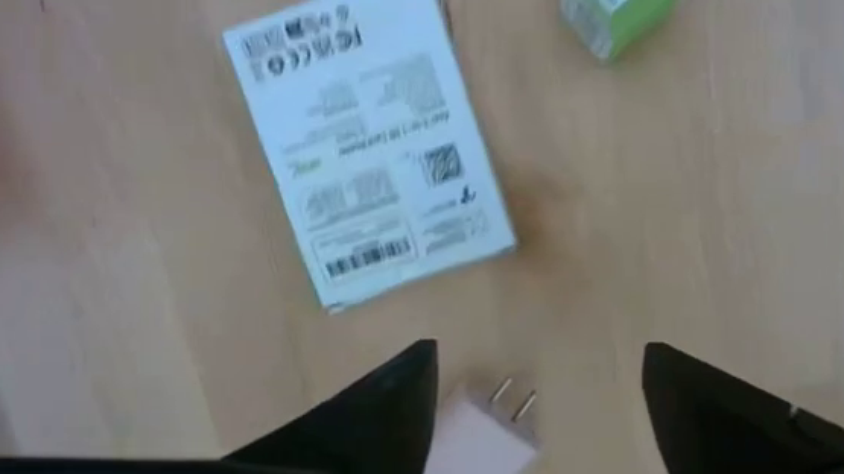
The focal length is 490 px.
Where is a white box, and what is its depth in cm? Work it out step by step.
Pixel: (347, 70)
Endpoints: (274, 173), (467, 104)
Size in the image = sqrt((467 - 274)^2 + (173 - 104)^2) = 205 px
Physical size ≈ 8.0 cm
Distance from the camera = focal length * physical size / size in the image = 490 * 8.0 / 205 = 19.1 cm
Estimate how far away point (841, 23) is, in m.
0.20
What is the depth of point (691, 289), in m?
0.21
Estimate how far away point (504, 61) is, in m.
0.20
